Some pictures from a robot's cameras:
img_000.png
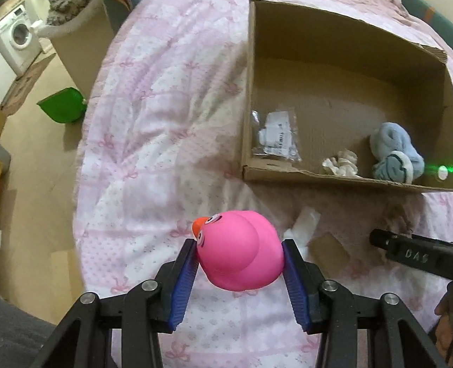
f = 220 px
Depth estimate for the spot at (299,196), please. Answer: 23.1 cm.
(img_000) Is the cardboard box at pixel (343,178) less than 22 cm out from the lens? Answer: Yes.
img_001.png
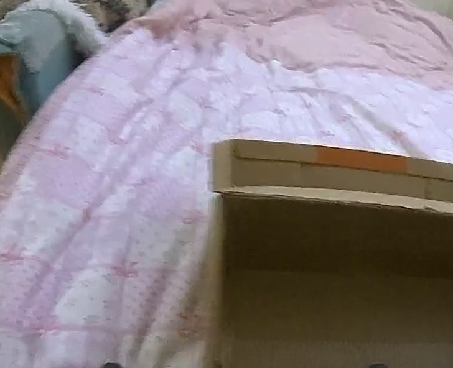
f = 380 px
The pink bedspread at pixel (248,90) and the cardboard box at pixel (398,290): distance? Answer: 49.8 cm.
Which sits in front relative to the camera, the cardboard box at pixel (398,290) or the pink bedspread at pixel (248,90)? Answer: The cardboard box.
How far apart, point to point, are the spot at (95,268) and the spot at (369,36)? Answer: 114.4 cm.
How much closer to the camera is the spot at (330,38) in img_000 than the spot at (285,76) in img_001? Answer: 61.7 cm.
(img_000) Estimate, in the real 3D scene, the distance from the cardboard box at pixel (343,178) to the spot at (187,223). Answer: 15.7 cm.
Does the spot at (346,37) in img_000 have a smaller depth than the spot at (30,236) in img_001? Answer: Yes.
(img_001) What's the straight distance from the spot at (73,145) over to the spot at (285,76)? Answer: 53.8 cm.
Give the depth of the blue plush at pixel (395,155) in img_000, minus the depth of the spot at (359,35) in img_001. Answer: -95.7 cm.
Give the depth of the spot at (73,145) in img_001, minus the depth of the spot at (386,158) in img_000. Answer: 20.4 cm.
